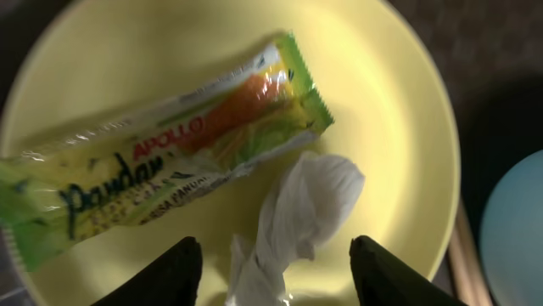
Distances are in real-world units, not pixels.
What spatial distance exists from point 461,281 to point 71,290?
0.583ft

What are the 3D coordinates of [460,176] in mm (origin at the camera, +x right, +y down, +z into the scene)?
(98, 12, 143)

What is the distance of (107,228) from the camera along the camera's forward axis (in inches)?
4.47

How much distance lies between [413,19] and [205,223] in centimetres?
15.3

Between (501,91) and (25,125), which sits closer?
(25,125)

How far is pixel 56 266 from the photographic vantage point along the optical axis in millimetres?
110

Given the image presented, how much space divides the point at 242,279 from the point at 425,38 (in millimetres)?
154

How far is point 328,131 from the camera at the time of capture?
13.8 centimetres

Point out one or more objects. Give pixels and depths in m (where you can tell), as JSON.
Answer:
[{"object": "paper ball", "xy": [310, 204]}, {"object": "plate", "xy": [386, 102], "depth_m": 0.135}, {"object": "wrapper", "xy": [170, 144], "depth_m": 0.119}]

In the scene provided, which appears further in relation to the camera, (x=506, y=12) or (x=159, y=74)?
(x=506, y=12)

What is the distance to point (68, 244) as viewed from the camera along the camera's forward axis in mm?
109

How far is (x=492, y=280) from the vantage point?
0.132 m

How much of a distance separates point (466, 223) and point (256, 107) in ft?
0.398

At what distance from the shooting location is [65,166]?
109 millimetres

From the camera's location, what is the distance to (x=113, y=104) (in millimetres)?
127

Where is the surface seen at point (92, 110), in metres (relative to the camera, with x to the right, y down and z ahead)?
(-0.081, -0.020, 0.123)

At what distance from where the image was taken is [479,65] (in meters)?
0.150

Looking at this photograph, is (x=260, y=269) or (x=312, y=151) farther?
(x=312, y=151)
